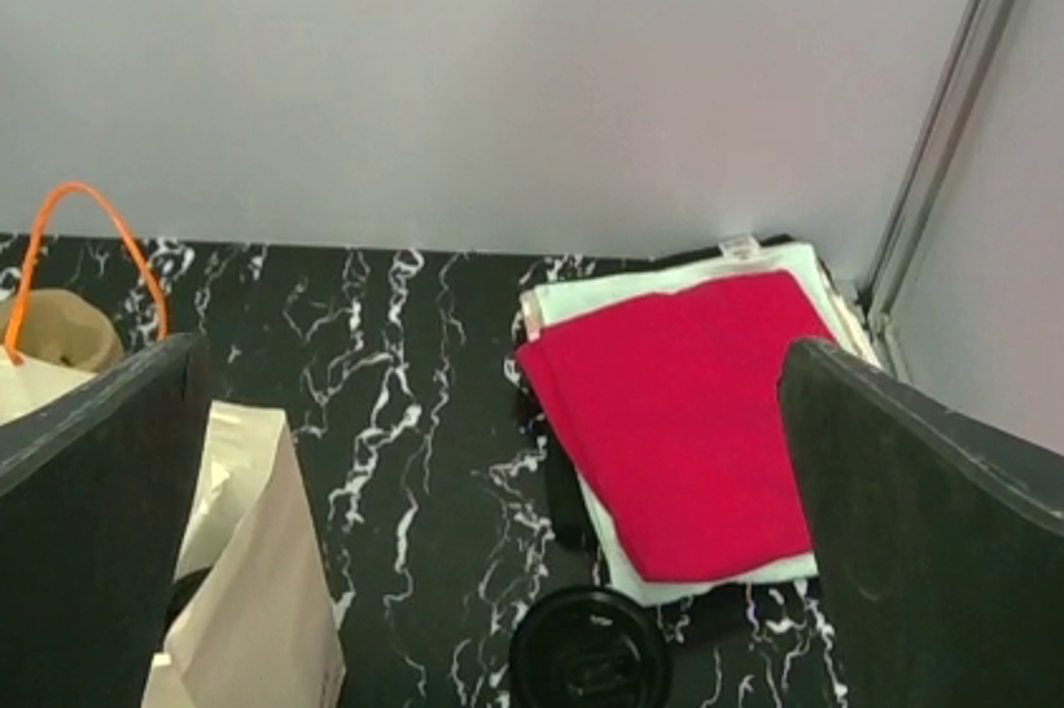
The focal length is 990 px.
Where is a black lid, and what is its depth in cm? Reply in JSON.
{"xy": [591, 668], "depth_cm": 55.5}
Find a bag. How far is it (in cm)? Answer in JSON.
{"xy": [245, 681], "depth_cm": 41.7}
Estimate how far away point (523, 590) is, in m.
0.654
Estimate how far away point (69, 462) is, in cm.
10.1
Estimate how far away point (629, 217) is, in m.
0.862
